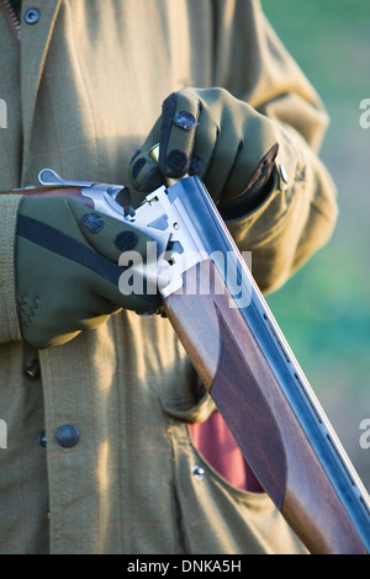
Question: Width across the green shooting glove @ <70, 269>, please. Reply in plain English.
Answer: The physical width of the green shooting glove @ <70, 269> comes out to 10.5 centimetres.

